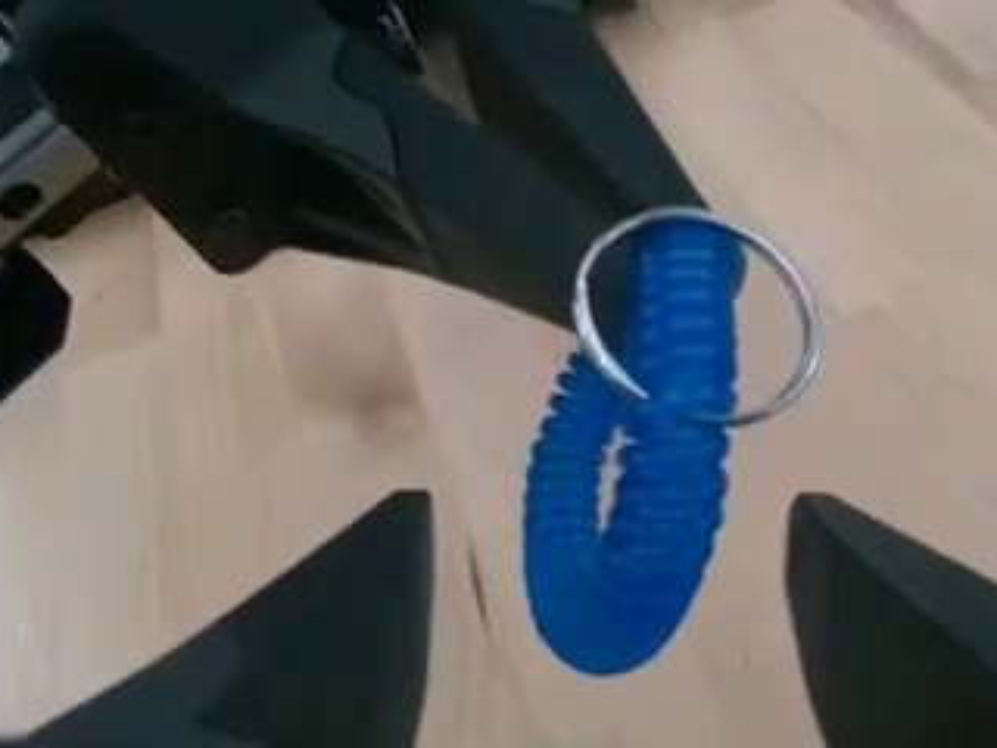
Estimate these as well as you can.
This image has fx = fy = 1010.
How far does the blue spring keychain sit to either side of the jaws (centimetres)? Left 0.2 cm
